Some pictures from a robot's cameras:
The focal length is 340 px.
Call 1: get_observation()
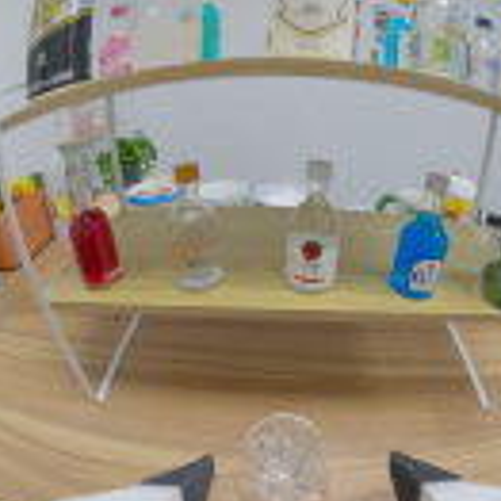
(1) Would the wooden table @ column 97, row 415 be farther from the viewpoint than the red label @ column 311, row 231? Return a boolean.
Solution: True
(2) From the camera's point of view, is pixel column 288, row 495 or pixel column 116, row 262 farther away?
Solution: pixel column 116, row 262
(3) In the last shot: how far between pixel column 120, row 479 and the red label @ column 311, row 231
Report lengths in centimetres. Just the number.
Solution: 30.0
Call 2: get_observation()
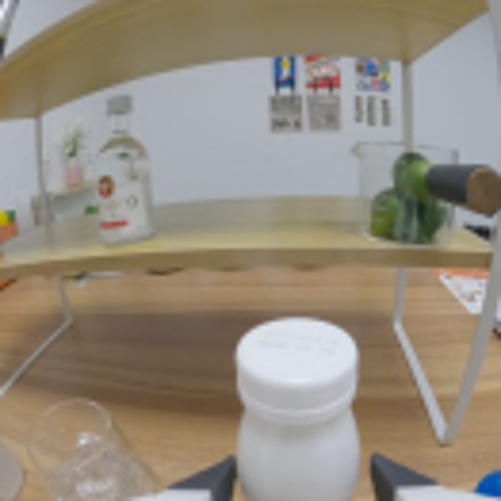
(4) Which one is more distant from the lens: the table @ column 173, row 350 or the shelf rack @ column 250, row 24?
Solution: table
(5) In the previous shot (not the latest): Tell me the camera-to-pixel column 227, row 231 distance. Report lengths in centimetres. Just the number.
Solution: 35.8
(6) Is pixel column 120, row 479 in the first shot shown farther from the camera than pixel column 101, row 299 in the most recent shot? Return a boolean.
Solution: False
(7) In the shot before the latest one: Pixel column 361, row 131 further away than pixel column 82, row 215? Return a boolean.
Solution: True
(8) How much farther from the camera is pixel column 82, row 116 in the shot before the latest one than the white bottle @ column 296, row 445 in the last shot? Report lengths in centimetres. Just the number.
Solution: 118.7
